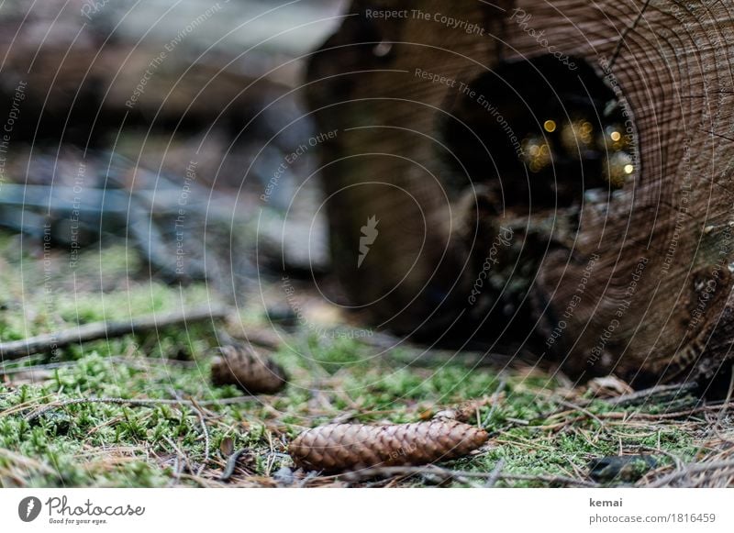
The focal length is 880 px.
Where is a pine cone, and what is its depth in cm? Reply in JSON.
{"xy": [383, 444], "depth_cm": 50.7}
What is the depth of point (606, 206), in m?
0.584
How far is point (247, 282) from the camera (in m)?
0.759
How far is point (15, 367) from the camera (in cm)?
54.7
